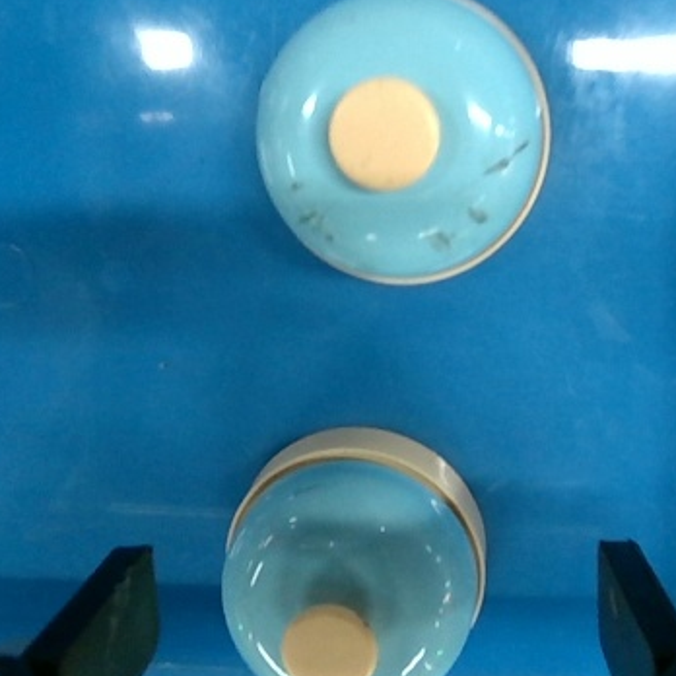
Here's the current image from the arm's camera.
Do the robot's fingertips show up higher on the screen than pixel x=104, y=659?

yes

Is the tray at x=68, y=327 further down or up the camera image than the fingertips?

up

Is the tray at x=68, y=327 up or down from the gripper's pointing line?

up

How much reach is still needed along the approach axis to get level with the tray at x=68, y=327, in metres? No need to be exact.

0.03 metres

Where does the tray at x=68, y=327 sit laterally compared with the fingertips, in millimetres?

79 millimetres to the left

